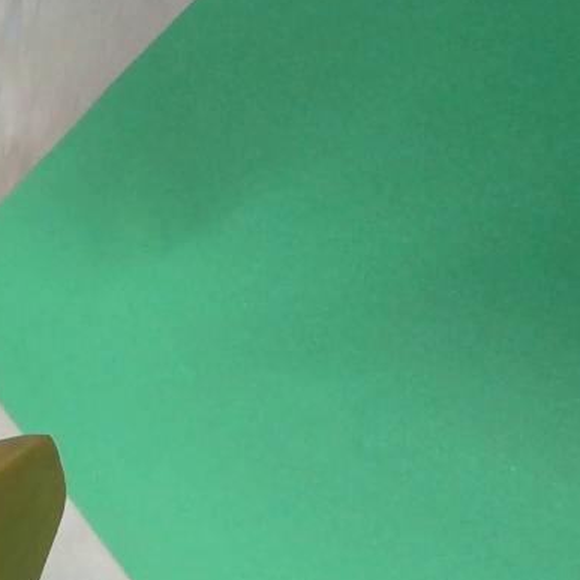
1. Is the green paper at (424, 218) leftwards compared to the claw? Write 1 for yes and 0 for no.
0
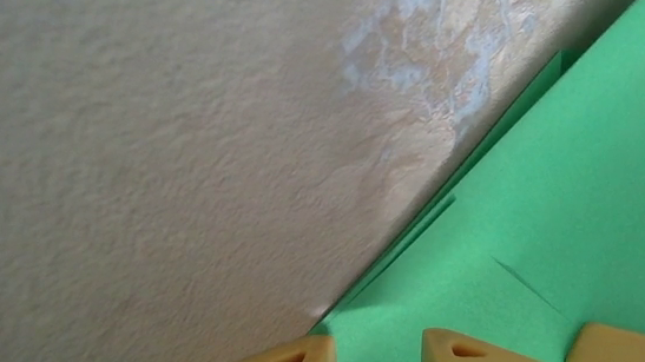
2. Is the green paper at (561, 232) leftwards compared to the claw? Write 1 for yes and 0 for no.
0
